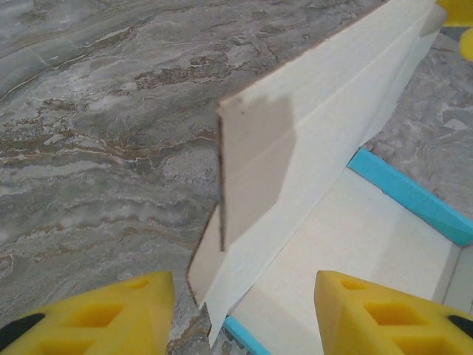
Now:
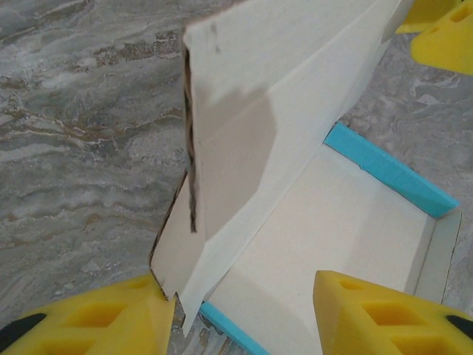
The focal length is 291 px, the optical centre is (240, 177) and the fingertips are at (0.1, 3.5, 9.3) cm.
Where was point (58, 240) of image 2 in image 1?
[98, 250]
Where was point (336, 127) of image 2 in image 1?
[360, 152]
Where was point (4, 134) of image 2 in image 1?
[55, 152]
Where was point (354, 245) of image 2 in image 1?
[375, 270]
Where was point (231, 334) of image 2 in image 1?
[252, 349]
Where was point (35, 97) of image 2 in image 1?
[82, 119]
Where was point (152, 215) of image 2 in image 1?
[182, 231]
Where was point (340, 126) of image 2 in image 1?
[363, 151]
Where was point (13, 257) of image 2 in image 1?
[60, 263]
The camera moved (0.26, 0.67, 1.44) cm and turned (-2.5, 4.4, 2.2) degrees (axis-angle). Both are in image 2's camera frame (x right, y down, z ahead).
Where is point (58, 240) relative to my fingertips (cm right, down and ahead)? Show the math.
In image 1: (98, 250)
Lens distortion: small, but the shift is too small to rely on once the turn is undone
Depth by eye ≈ 19.2 cm
Right of the camera ≈ -12.2 cm
Down from the camera ≈ 4.2 cm
Offset = (right, down, depth) − fingertips = (-12.2, 4.2, 19.2) − (0.1, 3.5, 9.3) = (-12.3, 0.7, 9.9) cm
Would the fingertips close on that exact spot? no
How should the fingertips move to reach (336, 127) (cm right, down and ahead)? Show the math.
In image 1: (360, 152)
Lens distortion: small
Without the rotation = (360, 152) rotated by (2.5, -4.4, -2.2) degrees = (334, 136)
Disparity in y = 136 − 127 = 9 px, too small to triangulate
Depth by eye ≈ 26.9 cm
Right of the camera = (x − centre x) × depth / focal length = (336 − 240) × 26.9 / 291 = 8.9 cm
Down from the camera = (y − centre y) × depth / focal length = (127 − 177) × 26.9 / 291 = -4.6 cm
Offset = (right, down, depth) − fingertips = (8.9, -4.6, 26.9) − (0.1, 3.5, 9.3) = (8.8, -8.1, 17.6) cm
Would the fingertips close on that exact spot? no
